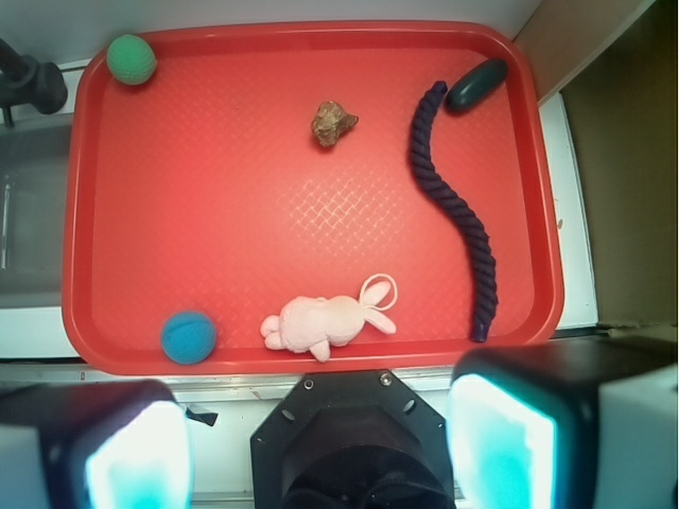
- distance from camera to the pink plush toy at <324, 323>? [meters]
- 0.255 m
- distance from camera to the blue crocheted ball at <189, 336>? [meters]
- 0.253 m
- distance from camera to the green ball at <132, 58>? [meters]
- 0.286 m
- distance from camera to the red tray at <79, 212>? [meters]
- 0.285 m
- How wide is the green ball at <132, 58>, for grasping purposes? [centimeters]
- 4.4 cm
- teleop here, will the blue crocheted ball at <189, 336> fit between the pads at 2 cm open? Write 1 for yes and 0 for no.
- 0
